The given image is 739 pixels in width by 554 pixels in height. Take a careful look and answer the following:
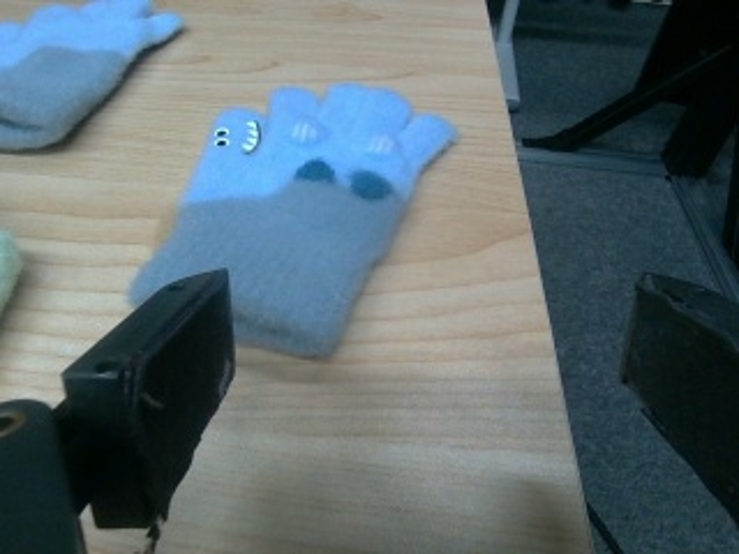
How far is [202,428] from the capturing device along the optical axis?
0.263 ft

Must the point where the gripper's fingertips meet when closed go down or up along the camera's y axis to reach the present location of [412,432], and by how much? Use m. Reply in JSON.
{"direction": "down", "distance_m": 0.032}

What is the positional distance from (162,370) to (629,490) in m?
0.792

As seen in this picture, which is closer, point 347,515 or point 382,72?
point 347,515

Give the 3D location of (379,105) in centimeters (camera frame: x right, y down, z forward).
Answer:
(0.4, -6.9, 20.1)

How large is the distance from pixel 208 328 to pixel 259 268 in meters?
0.054

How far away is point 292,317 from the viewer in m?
0.126

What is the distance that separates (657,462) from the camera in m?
0.721

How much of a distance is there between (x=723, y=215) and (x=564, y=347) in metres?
0.565

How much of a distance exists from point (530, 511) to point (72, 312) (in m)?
0.131

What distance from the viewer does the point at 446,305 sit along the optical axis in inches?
5.84

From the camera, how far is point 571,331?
865 millimetres

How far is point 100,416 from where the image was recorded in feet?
0.204

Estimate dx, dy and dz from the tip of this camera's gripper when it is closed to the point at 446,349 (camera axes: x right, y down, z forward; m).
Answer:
(0.011, 0.014, 0.026)

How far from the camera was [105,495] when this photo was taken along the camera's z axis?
0.216ft

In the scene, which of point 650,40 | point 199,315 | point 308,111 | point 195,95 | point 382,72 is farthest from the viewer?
point 650,40

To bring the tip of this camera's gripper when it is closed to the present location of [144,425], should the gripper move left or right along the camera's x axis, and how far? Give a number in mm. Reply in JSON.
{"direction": "left", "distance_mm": 39}

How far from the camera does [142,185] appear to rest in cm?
17.8

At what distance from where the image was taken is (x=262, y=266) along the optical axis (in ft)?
0.445

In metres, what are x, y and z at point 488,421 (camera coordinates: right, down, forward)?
(0.030, 0.036, 0.126)

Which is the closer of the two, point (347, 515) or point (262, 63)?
point (347, 515)

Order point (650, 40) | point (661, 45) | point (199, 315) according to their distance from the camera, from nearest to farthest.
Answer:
point (199, 315), point (661, 45), point (650, 40)

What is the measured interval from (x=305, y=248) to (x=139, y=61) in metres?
0.160

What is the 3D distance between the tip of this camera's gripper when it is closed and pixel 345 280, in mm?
29

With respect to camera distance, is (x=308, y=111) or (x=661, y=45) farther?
(x=661, y=45)

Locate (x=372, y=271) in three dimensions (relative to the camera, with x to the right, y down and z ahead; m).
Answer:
(0.001, -0.002, 0.156)

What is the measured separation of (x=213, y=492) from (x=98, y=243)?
0.297 feet
